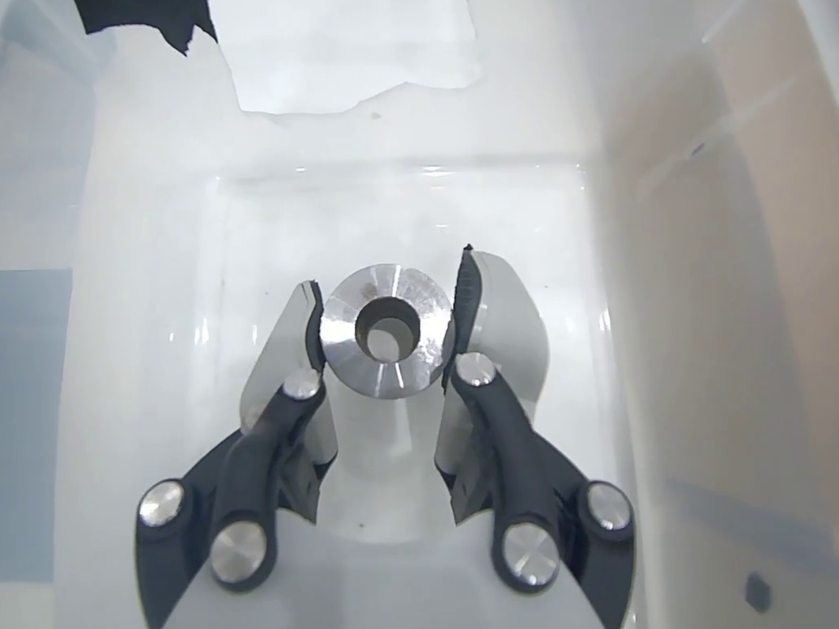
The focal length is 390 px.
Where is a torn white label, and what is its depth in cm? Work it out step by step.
Location: (353, 36)
Endpoints: (219, 43), (469, 15)
Apparent size = √((469 − 219)² + (43 − 15)²) = 252 px
Real size ≈ 7.0 cm
Distance = focal length × real size ÷ apparent size = 390 × 7.0 ÷ 252 = 10.8 cm
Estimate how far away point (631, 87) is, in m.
0.13
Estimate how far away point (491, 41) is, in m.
0.11
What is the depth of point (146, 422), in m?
0.15
